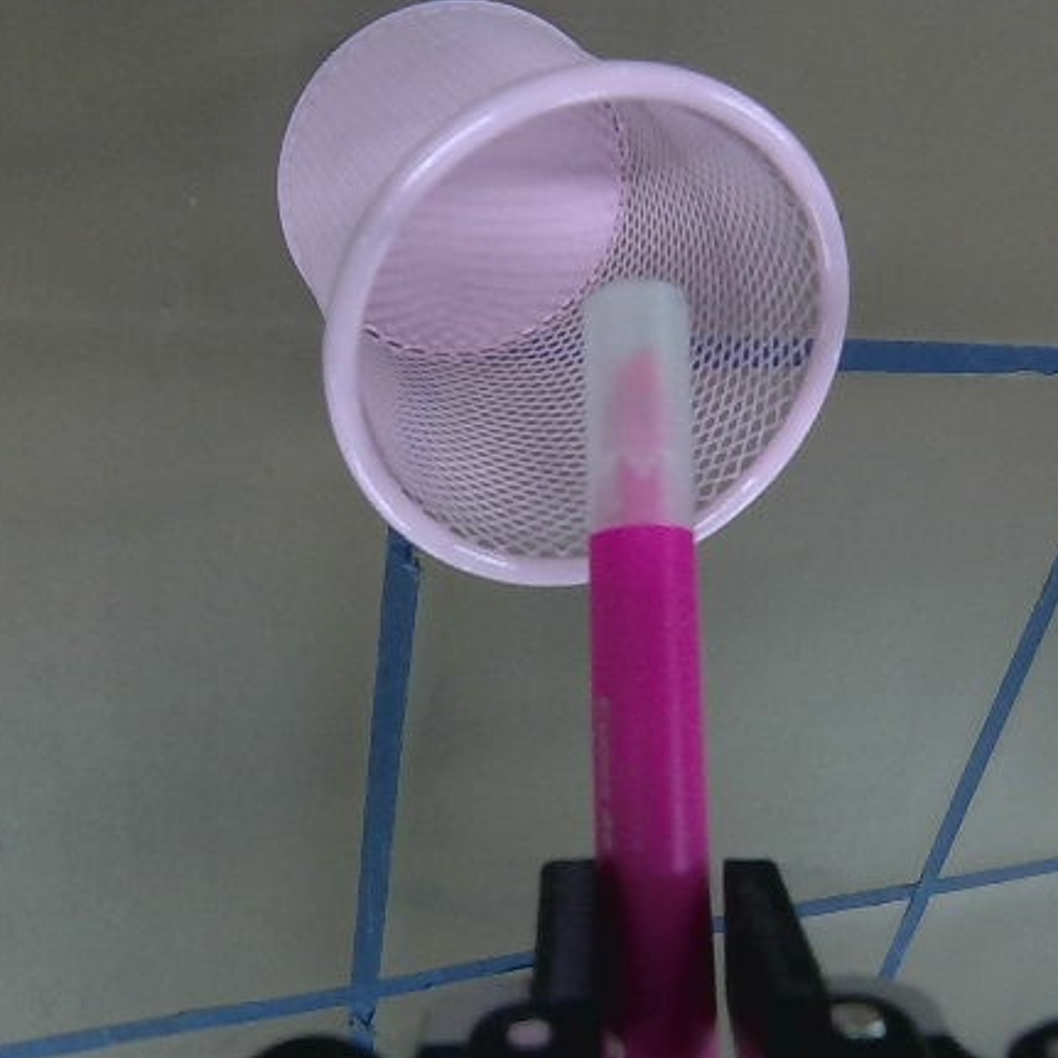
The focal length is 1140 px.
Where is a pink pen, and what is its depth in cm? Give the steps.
Pixel: (651, 747)
Endpoints: (592, 698), (700, 694)
Span in the image = sqrt((700 - 592)**2 + (698 - 694)**2) = 108 px
Real span ~ 1.5 cm
Distance = focal length * real span / span in the image = 1140 * 1.5 / 108 = 15.8 cm
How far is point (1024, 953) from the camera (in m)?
0.551
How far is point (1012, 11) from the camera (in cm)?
28.8
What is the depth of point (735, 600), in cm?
36.4
